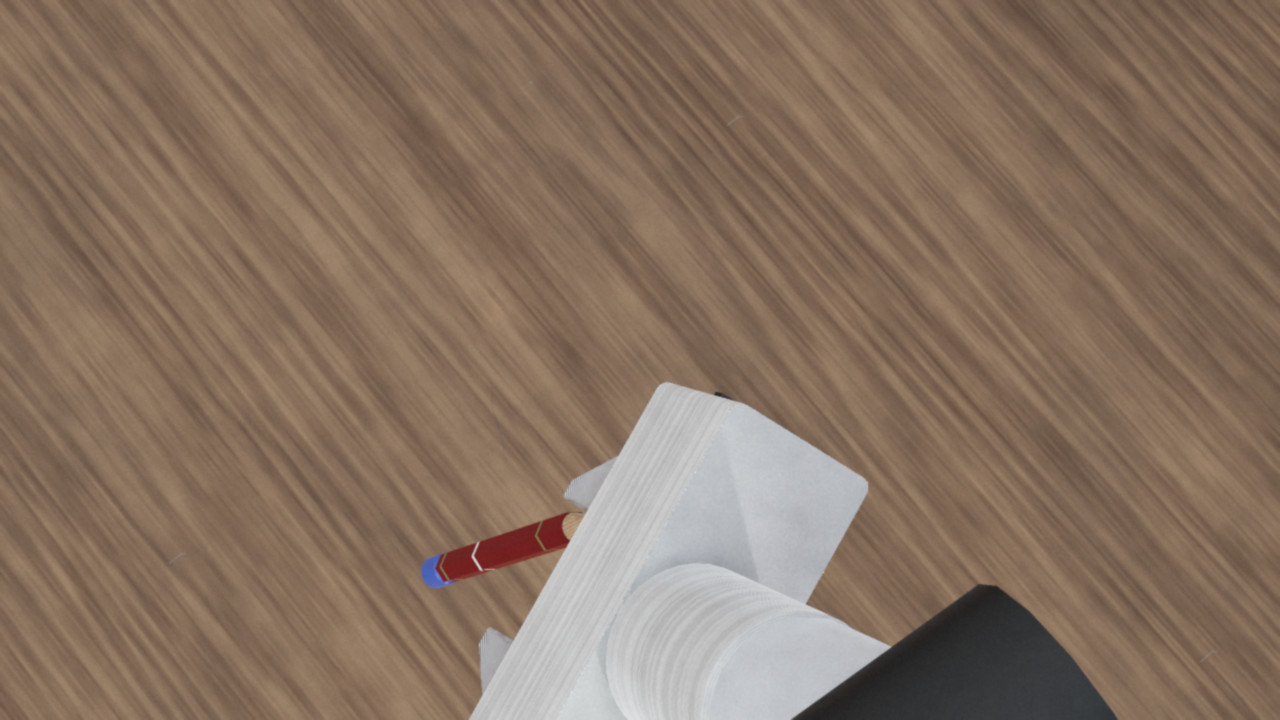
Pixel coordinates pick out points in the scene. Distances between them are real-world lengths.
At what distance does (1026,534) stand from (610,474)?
17.92 inches

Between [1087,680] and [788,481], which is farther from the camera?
[788,481]

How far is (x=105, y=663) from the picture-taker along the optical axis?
3.516 feet

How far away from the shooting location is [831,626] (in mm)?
552

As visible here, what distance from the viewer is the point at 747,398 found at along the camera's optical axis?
3.616ft

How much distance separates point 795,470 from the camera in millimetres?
633

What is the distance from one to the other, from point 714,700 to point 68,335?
0.624 metres

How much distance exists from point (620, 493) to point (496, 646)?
8.0 centimetres

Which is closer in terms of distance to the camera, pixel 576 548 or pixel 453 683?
pixel 576 548

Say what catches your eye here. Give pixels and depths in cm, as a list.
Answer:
- pencil [501,550]: 76.5 cm

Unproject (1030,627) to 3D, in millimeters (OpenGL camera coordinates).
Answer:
(76, -52, -481)

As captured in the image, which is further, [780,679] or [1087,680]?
[780,679]

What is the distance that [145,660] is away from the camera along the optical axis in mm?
1072

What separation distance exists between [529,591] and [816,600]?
0.125m

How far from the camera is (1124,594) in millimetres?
1080

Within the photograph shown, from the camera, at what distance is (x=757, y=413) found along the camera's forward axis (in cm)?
62.8

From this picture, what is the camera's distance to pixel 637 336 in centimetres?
110.9

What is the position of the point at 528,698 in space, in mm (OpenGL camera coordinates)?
(-29, -87, -638)
